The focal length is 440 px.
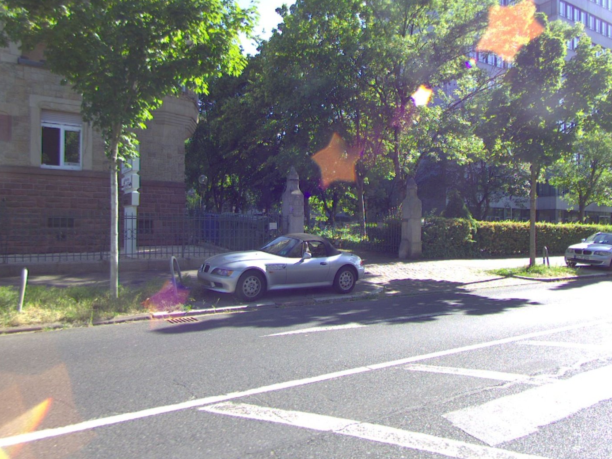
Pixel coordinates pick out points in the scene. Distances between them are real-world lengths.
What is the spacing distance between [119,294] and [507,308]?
284 inches

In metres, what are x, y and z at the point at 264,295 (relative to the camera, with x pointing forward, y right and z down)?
(9.00, -0.89, 1.31)

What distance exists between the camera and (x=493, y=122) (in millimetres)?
15923

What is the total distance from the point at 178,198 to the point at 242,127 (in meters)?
10.9

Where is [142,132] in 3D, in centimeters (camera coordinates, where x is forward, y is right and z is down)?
(1769, -686, -391)

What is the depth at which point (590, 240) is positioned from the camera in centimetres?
1818

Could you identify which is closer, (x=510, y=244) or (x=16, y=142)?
(x=16, y=142)

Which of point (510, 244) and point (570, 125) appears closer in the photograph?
point (570, 125)

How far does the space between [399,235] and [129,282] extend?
12443mm

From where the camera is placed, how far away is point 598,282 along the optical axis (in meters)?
12.9

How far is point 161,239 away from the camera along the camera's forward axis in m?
18.1

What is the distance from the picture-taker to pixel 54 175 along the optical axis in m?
14.1

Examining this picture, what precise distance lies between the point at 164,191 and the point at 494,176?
101ft

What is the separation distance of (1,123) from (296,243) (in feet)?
34.5

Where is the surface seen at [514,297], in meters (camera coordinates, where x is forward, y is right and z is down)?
(9.74, 4.45, 1.41)

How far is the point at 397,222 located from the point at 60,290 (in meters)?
14.4

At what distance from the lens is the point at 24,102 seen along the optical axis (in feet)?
44.6

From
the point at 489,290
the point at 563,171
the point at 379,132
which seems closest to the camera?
the point at 489,290

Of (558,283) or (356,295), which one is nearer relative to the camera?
(356,295)

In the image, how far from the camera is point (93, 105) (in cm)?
793

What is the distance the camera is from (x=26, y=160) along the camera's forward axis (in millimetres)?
13685

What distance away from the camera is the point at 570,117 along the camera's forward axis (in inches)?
666

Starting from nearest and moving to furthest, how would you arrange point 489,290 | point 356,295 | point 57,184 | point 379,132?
point 356,295
point 489,290
point 57,184
point 379,132
